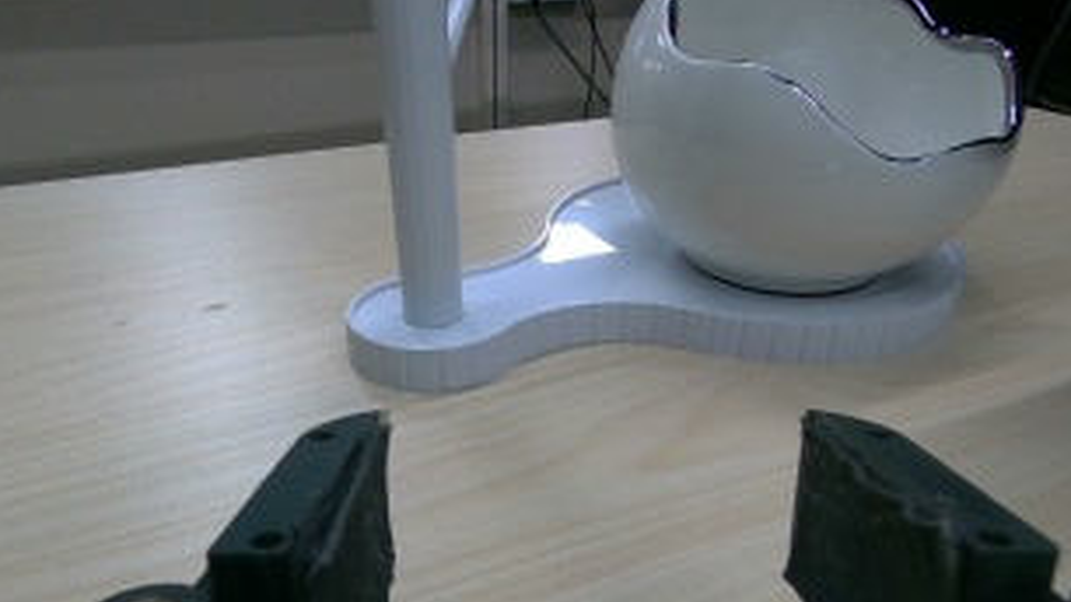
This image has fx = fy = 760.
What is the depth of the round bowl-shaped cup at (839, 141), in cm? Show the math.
Real size ≈ 12.0 cm
Endpoints: (614, 141), (1013, 141)
Apparent size = 1013 − 614 = 399 px
Distance = focal length × real size ÷ apparent size = 760 × 12.0 ÷ 399 = 22.9 cm
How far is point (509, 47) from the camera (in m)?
1.581
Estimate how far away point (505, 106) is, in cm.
164.5
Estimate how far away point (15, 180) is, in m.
1.325
